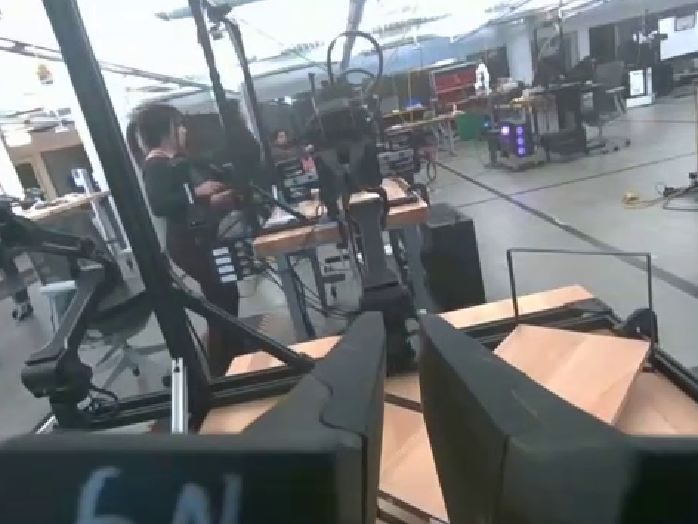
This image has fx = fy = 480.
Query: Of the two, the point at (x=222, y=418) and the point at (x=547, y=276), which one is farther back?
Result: point at (x=547, y=276)
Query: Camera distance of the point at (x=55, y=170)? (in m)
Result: 4.63
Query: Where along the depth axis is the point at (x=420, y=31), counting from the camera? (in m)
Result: 4.98
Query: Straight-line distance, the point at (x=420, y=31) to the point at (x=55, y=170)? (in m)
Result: 3.88
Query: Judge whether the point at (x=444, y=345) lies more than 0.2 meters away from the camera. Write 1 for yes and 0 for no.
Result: 0
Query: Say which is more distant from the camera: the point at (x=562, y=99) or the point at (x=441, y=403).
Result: point at (x=562, y=99)
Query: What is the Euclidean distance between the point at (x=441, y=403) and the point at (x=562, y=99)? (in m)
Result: 6.19
